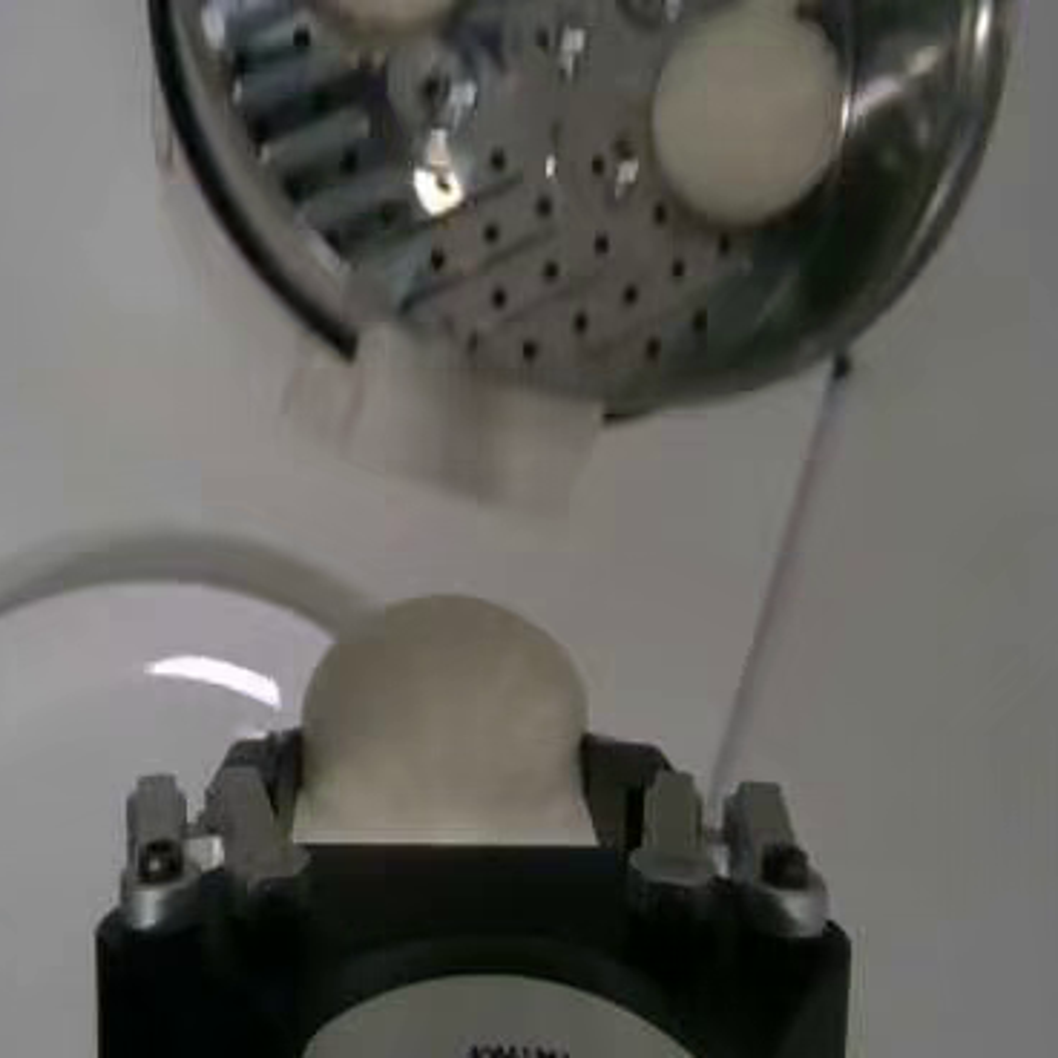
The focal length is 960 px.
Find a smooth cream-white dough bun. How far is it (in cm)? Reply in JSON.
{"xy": [751, 81], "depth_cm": 34.7}
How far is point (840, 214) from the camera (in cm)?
37.0
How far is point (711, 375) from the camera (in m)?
0.34
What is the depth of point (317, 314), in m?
0.33
